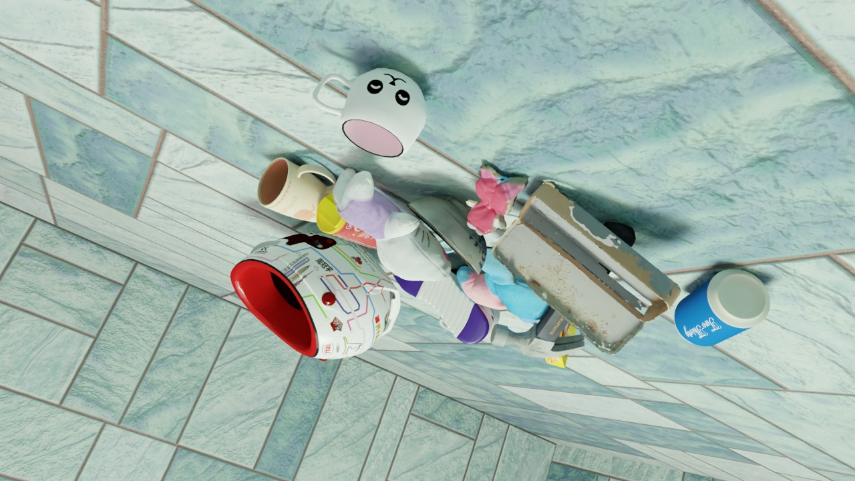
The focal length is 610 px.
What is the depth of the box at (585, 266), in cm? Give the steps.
Edge pixels: (524, 205), (658, 316)
Real span ≈ 22.6 cm
Span in pixels = √((658 - 524)² + (316 - 205)²) = 174 px
Distance = focal length × real span / span in pixels = 610 × 22.6 / 174 = 79.2 cm
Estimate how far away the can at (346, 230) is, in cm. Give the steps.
Edge pixels: (324, 196), (373, 248)
Real span ≈ 11.7 cm
Span in pixels = √((373 - 324)² + (248 - 196)²) = 71 px
Distance = focal length × real span / span in pixels = 610 × 11.7 / 71 = 100.5 cm
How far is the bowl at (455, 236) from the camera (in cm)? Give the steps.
Edge pixels: (409, 203), (480, 273)
Real span ≈ 14.6 cm
Span in pixels = √((480 - 409)² + (273 - 203)²) = 100 px
Distance = focal length × real span / span in pixels = 610 × 14.6 / 100 = 89.1 cm
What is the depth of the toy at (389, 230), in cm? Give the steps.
Edge pixels: (339, 175), (444, 279)
Real span ≈ 22.2 cm
Span in pixels = √((444 - 339)² + (279 - 175)²) = 148 px
Distance = focal length × real span / span in pixels = 610 × 22.2 / 148 = 91.5 cm
